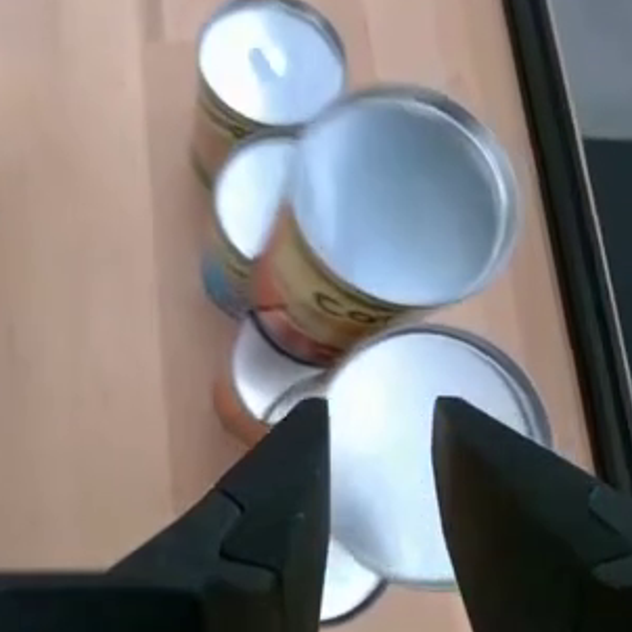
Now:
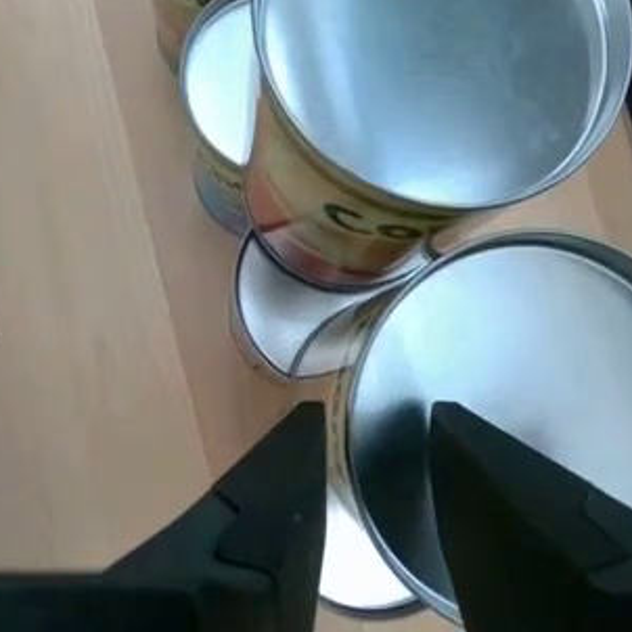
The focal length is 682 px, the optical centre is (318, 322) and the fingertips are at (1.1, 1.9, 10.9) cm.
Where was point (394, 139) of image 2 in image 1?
[369, 253]
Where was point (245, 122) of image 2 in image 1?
[262, 228]
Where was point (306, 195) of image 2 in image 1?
[302, 285]
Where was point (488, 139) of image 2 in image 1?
[428, 263]
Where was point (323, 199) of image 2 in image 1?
[313, 289]
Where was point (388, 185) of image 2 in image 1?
[357, 285]
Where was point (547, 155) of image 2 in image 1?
[463, 279]
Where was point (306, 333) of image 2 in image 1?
[278, 392]
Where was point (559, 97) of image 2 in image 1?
[475, 244]
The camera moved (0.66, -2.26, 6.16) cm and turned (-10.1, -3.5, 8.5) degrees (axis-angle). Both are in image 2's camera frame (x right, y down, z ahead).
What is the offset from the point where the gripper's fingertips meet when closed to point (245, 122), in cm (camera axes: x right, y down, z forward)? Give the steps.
In image 1: (262, 228)
Lens distortion: small
Without the rotation = (262, 228) rotated by (10.1, 3.5, -8.5) degrees = (279, 109)
Disparity in x = 279 − 245 = 34 px
Pixels from centre = 279 − 318 = -39 px
Depth = (focal length × move right − pixels from centre × move ahead) ÷ disparity = (682 × 0.66 − (-39) × 6.16) ÷ 34 = (450.12 − (-240.24)) ÷ 34 = 690.36 ÷ 34 = 20.3 cm
Right of the camera = (x − centre x) × depth ÷ focal length = (245 − 318) × 20.3 ÷ 682 = -2.2 cm
Down from the camera = (y − centre y) × depth ÷ focal length = (122 − 322) × 20.3 ÷ 682 = -6.0 cm
Offset = (right, down, depth) − fingertips = (-2.2, -6.0, 20.3) − (1.1, 1.9, 10.9) = (-3.3, -7.9, 9.4) cm
Between the fingers? no
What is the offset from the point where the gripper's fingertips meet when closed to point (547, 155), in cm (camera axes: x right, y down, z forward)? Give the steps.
In image 1: (463, 279)
Lens distortion: small
Without the rotation = (463, 279) rotated by (10.1, 3.5, -8.5) degrees = (495, 129)
Disparity in x = 495 − 547 = -52 px
Pixels from centre = 495 − 318 = 177 px
Depth = (focal length × move right − pixels from centre × move ahead) ÷ disparity = (682 × 0.66 − 177 × 6.16) ÷ (-52) = (450.12 − 1090.32) ÷ (-52) = -640.2 ÷ (-52) = 12.3 cm
Right of the camera = (x − centre x) × depth ÷ focal length = (547 − 318) × 12.3 ÷ 682 = 4.1 cm
Down from the camera = (y − centre y) × depth ÷ focal length = (155 − 322) × 12.3 ÷ 682 = -3.0 cm
Offset = (right, down, depth) − fingertips = (4.1, -3.0, 12.3) − (1.1, 1.9, 10.9) = (3.0, -4.9, 1.4) cm
Between the fingers? no
